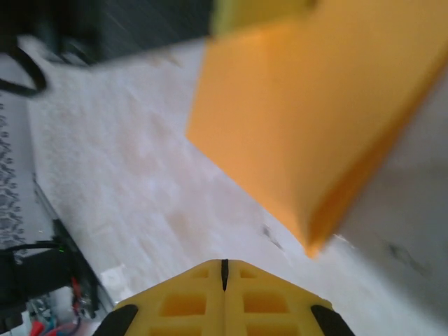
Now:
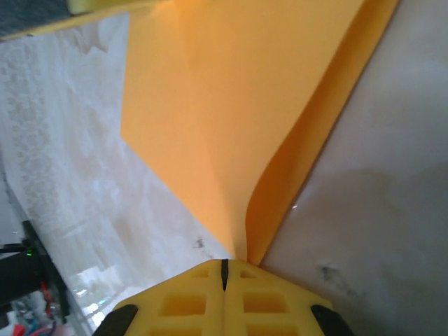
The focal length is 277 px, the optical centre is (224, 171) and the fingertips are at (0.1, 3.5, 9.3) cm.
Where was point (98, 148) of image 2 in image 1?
[158, 149]
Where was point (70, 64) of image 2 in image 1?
[135, 75]
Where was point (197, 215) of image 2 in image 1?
[266, 207]
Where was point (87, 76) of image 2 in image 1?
[154, 86]
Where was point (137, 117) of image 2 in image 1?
[207, 122]
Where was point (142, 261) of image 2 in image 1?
[197, 251]
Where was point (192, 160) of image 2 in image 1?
[265, 160]
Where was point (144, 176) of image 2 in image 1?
[210, 173]
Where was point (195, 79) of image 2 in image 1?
[275, 92]
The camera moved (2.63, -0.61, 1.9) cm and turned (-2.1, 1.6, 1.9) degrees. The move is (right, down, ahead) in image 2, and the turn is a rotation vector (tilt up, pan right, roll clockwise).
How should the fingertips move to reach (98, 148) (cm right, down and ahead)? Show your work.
Same point in image 1: (158, 149)
Lens distortion: small
With the camera's turn undone = (158, 149) rotated by (2.1, -1.6, -1.9) degrees = (149, 141)
Disparity in x = 149 - 98 = 51 px
Pixels from centre = 149 - 224 = -75 px
Depth = (focal length * move right - pixels from centre * move ahead) / disparity = (277 * 2.63 - (-75) * 1.9) / 51 = (728.51 - (-142.5)) / 51 = 871.01 / 51 = 17.1 cm
Right of the camera = (x - centre x) * depth / focal length = (98 - 224) * 17.1 / 277 = -7.8 cm
Down from the camera = (y - centre y) * depth / focal length = (148 - 171) * 17.1 / 277 = -1.4 cm
Offset = (right, down, depth) - fingertips = (-7.8, -1.4, 17.1) - (0.1, 3.5, 9.3) = (-7.9, -4.9, 7.8) cm
Is that point where the fingertips would close? no
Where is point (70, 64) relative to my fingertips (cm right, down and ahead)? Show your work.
Same point in image 1: (135, 75)
Lens distortion: small
With the camera's turn undone = (135, 75) rotated by (2.1, -1.6, -1.9) degrees = (122, 66)
Disparity in x = 122 - 70 = 52 px
Pixels from centre = 122 - 224 = -102 px
Depth = (focal length * move right - pixels from centre * move ahead) / disparity = (277 * 2.63 - (-102) * 1.9) / 52 = (728.51 - (-193.8)) / 52 = 922.31 / 52 = 17.7 cm
Right of the camera = (x - centre x) * depth / focal length = (70 - 224) * 17.7 / 277 = -9.8 cm
Down from the camera = (y - centre y) * depth / focal length = (64 - 171) * 17.7 / 277 = -6.8 cm
Offset = (right, down, depth) - fingertips = (-9.8, -6.8, 17.7) - (0.1, 3.5, 9.3) = (-9.9, -10.3, 8.4) cm
Is that point where the fingertips would close? no
